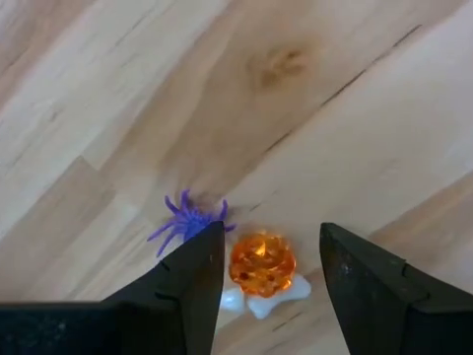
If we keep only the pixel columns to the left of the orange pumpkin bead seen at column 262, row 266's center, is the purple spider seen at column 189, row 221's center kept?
Yes
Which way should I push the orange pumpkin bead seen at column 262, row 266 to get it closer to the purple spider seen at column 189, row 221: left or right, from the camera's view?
Left
